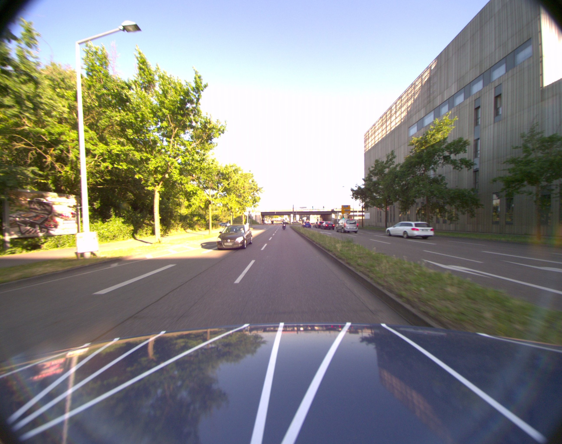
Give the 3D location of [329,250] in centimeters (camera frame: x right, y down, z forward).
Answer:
(212, 120, 883)

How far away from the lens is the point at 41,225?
12.5 m

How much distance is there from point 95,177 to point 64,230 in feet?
14.9

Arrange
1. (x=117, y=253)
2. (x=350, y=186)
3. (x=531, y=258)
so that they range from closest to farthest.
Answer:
(x=531, y=258) → (x=117, y=253) → (x=350, y=186)

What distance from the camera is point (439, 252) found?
32.8ft

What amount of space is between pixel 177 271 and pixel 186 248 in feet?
22.5

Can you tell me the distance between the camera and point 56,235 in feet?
43.7

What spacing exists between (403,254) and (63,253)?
17647 mm

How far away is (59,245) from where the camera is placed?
1343 cm

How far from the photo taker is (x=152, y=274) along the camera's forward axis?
673 centimetres

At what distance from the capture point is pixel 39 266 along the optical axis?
7.90m

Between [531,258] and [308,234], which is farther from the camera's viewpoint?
[308,234]

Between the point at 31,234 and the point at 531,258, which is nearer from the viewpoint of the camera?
the point at 531,258

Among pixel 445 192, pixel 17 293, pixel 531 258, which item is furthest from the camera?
pixel 445 192

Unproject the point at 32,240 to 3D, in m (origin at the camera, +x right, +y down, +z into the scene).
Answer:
(-15.53, 1.04, 12.28)

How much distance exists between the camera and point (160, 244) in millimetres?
13693

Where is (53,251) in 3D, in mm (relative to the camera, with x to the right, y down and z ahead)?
(-13207, 1594, 11420)

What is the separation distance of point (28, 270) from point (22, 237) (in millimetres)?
7224

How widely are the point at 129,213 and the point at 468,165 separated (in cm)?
3506

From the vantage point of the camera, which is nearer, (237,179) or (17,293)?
(17,293)

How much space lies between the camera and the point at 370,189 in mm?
35637

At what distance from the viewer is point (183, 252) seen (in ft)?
39.0

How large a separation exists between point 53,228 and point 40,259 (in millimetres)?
5783
